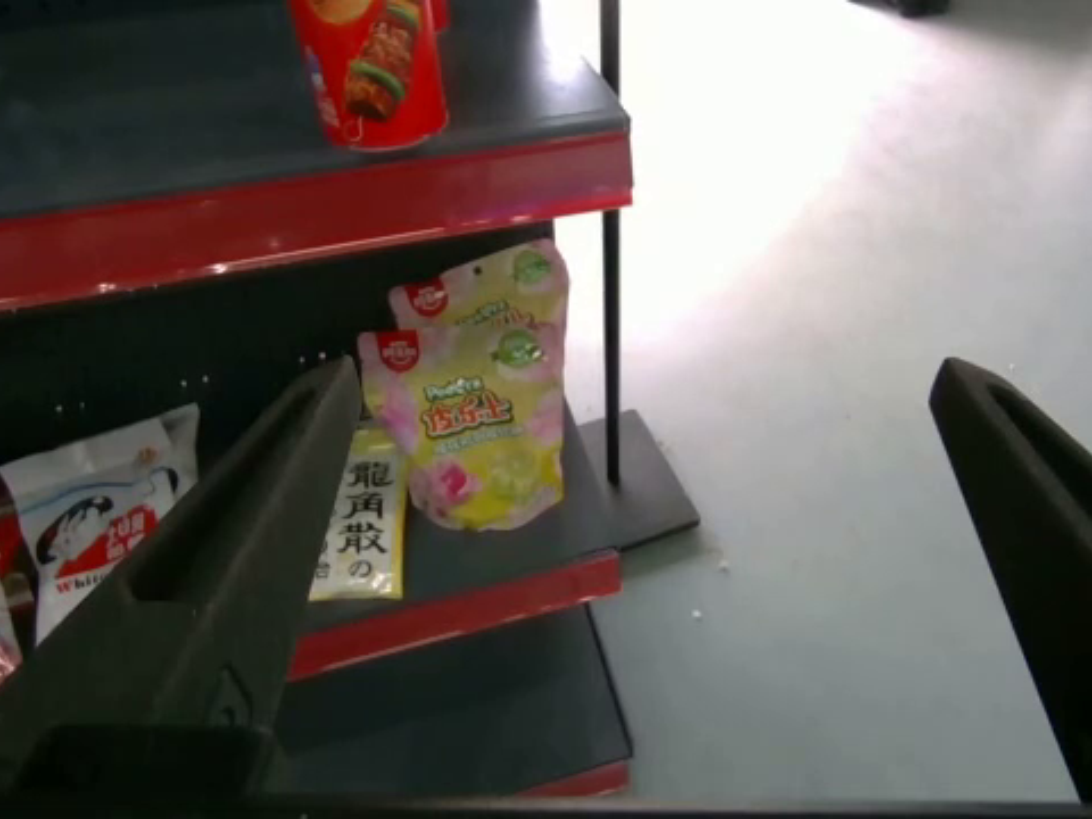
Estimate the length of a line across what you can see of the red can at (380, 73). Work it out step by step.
Actual span ≈ 5.9 cm
Endpoints: (316, 75), (439, 72)
Span in the image = √((439 - 316)² + (75 - 72)²) = 123 px
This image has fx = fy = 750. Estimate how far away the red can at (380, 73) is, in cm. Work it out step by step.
Distance = focal length · actual span / span in the image = 750 · 5.9 / 123 = 36.0 cm
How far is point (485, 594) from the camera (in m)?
0.690
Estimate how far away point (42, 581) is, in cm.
64.4
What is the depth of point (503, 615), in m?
0.698
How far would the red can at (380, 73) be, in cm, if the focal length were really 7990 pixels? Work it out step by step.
Distance = focal length · actual span / span in the image = 7990 · 5.9 / 123 = 383.3 cm
